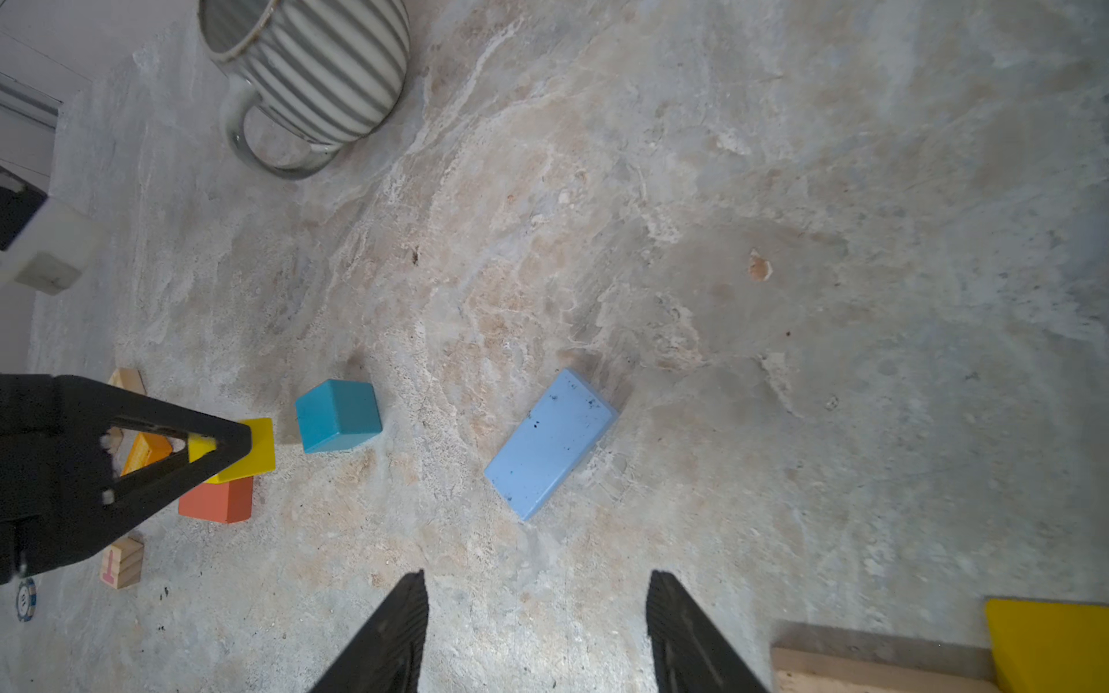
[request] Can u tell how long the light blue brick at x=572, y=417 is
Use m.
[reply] 0.061
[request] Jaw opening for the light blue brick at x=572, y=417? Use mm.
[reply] 29
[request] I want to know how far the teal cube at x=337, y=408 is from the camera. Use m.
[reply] 0.206
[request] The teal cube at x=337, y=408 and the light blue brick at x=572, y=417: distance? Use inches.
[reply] 5.0
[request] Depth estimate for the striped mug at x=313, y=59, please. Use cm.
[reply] 19.0
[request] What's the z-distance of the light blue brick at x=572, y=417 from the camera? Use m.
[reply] 0.166
